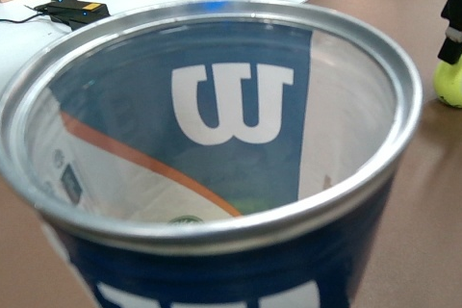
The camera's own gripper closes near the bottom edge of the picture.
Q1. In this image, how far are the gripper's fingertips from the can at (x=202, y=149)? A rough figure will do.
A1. 7cm

